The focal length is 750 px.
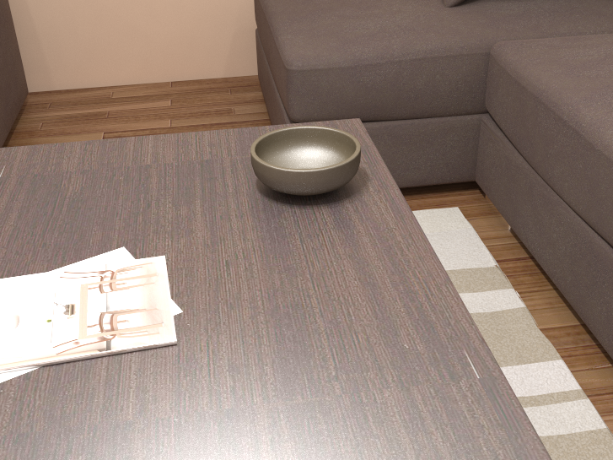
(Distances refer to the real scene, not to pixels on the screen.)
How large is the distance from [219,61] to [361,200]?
251cm

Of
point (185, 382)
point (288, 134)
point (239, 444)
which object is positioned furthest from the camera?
point (288, 134)

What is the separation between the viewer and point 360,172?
1564mm

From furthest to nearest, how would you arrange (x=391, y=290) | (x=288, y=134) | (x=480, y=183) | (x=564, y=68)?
1. (x=480, y=183)
2. (x=564, y=68)
3. (x=288, y=134)
4. (x=391, y=290)

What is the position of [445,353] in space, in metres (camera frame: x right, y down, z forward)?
(0.20, 0.17, 1.06)

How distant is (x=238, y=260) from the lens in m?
1.28

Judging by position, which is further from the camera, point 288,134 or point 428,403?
point 288,134

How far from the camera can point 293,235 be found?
1.35 metres

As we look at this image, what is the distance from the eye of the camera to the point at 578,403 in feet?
5.73

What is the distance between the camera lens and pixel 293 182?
4.61ft

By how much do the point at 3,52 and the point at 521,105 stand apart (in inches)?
84.2

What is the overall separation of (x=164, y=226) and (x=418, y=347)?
559 mm

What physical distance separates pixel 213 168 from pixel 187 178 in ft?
0.22

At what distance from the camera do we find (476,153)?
2574 mm

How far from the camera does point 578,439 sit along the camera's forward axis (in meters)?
1.65

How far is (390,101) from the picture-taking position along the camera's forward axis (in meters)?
2.42

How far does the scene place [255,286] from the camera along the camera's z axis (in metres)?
1.21

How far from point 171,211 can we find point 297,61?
3.43 feet

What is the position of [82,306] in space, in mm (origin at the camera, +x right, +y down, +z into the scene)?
(-351, 120, 1163)

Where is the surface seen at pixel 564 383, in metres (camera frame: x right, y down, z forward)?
(0.62, 0.37, 1.81)

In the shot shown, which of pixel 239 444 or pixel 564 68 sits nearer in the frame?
pixel 239 444

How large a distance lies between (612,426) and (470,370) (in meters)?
0.84

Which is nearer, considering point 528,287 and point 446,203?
point 528,287
